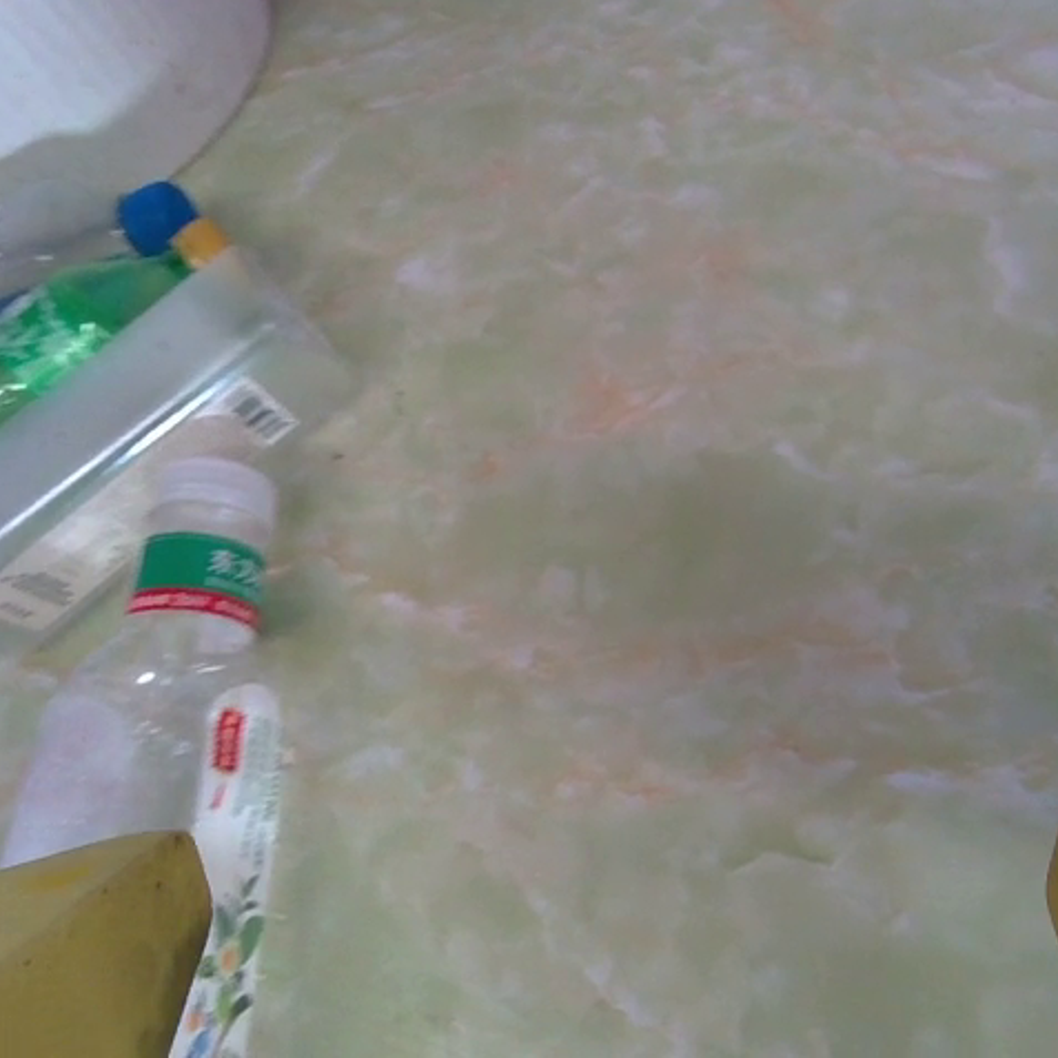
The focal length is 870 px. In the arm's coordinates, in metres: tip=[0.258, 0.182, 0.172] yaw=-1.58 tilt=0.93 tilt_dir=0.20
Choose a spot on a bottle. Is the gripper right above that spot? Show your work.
Bottle: at (163, 735)
Going straight down, the gripper lands at: (789, 922)
Offset right in the picture ≈ -0.171 m
Offset up in the picture ≈ 0.052 m
Picture right, in the arm's axes = (cos(yaw), sin(yaw)) = (cos(-1.58), sin(-1.58)) = (-0.009, -1.000)
Picture up, in the arm's axes = (-sin(yaw), cos(yaw)) = (1.000, -0.009)
Move = offset right · picture right + offset up · picture up = -0.171 · (-0.009, -1.000) + 0.052 · (1.000, -0.009) = (0.054, 0.171) m
Target = tip + move = (0.258, 0.182) + (0.054, 0.171) = (0.312, 0.353) m
Distance to move = √(0.054² + 0.171²) = 0.179 m
Lined up (within 0.02 m)? 0.179 ≥ 0.02, so no
